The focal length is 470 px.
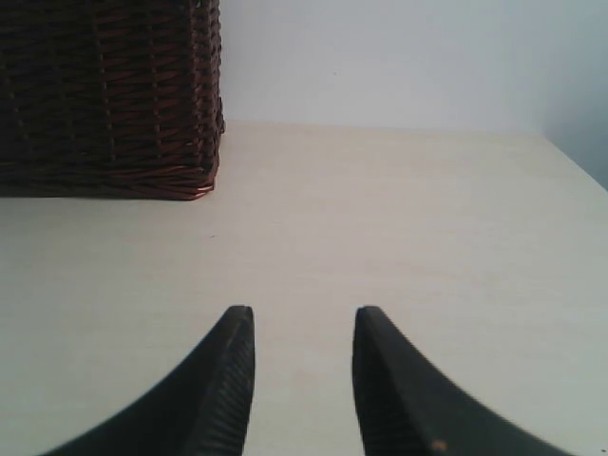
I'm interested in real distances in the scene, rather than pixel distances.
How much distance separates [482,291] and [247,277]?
8.15 inches

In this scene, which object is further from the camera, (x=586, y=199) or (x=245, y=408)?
(x=586, y=199)

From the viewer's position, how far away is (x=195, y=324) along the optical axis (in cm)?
35.8

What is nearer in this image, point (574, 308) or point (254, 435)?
point (254, 435)

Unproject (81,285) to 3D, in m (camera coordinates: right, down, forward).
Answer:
(-0.181, 0.062, 0.385)

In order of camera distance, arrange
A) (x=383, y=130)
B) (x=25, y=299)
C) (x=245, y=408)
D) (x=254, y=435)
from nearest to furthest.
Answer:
(x=245, y=408)
(x=254, y=435)
(x=25, y=299)
(x=383, y=130)

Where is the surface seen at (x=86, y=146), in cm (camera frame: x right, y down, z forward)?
(-21.6, -6.3, 47.2)

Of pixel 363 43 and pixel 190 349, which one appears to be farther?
pixel 363 43

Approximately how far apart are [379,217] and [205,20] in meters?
0.260

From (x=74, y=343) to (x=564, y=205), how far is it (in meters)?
0.528

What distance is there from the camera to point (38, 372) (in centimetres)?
31.2

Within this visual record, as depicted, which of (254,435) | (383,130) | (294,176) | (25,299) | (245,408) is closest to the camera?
(245,408)

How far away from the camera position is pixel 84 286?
15.12 inches

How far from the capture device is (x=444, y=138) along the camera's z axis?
698mm

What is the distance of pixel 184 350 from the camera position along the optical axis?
338 mm

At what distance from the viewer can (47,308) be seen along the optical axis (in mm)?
359

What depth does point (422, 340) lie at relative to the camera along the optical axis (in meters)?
0.362

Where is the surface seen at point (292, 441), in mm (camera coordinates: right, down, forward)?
(-6, 141, 287)

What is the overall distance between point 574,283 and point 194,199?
382mm

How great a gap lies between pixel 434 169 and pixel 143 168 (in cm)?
35.9

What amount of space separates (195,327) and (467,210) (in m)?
0.332

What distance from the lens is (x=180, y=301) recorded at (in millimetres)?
378

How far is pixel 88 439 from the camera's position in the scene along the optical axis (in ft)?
0.208
